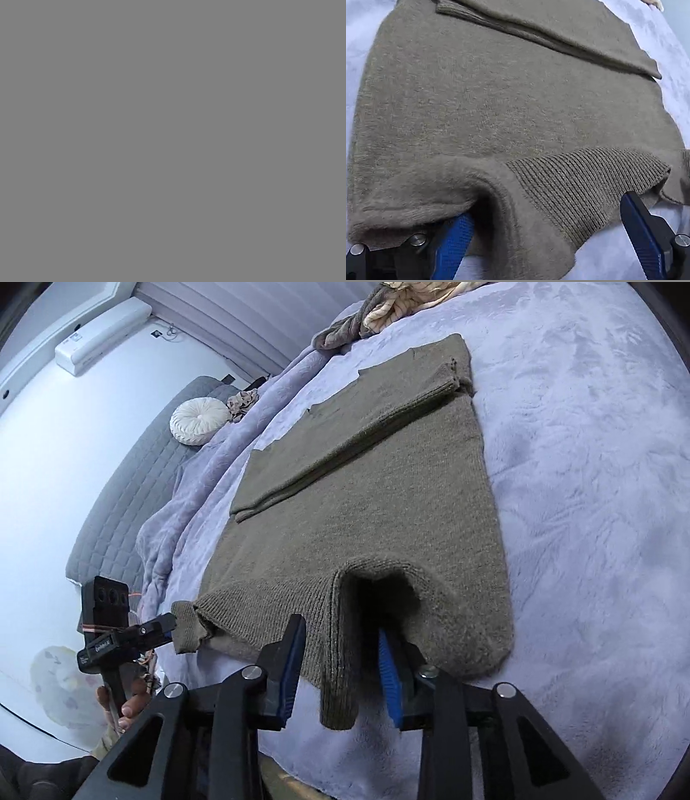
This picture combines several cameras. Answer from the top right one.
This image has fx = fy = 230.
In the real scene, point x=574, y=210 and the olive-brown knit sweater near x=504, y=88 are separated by 10.8cm, point to point.
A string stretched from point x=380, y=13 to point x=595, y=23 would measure 33.1cm.
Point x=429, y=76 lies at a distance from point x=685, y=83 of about 63.0cm.
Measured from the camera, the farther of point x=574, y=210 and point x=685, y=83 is point x=685, y=83.
